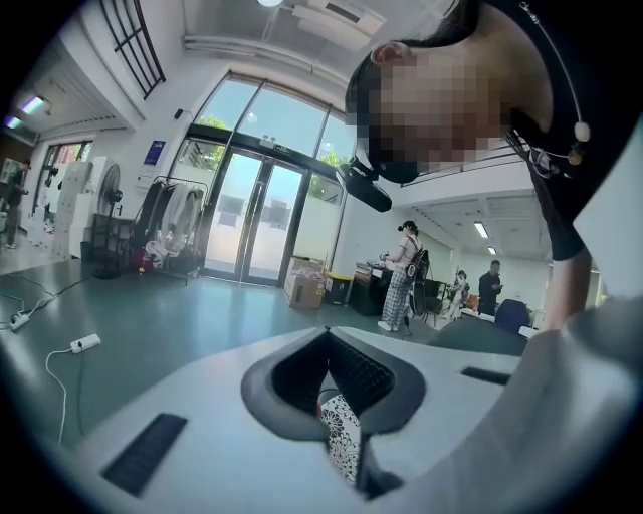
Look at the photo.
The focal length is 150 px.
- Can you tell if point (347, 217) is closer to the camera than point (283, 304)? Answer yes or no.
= No
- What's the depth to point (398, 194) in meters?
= 3.30
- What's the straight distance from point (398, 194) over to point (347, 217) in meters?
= 1.52
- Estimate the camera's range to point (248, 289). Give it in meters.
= 2.28
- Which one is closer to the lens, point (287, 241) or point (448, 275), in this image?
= point (287, 241)
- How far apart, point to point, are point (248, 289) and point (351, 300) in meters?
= 1.77
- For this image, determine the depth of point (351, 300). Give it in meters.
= 2.65
